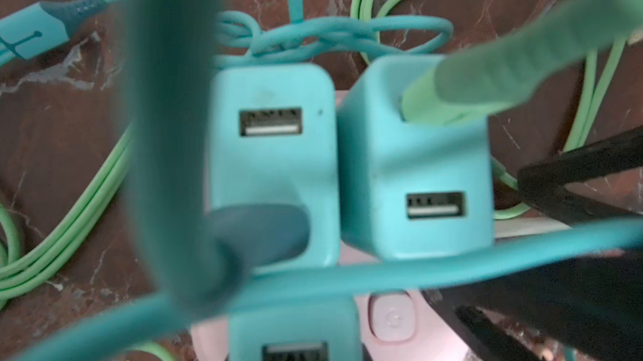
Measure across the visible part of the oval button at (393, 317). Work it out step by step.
Real size ≈ 1.6 cm
Edge pixels: (369, 319), (416, 316)
Apparent size = √((416 - 369)² + (319 - 316)²) = 47 px
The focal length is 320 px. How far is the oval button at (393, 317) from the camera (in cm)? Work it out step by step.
Depth = focal length × real size / apparent size = 320 × 1.6 / 47 = 10.9 cm
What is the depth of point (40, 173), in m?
0.136
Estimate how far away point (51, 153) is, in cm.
13.7
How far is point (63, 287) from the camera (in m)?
0.134
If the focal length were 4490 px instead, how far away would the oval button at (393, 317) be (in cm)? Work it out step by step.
Depth = focal length × real size / apparent size = 4490 × 1.6 / 47 = 152.9 cm
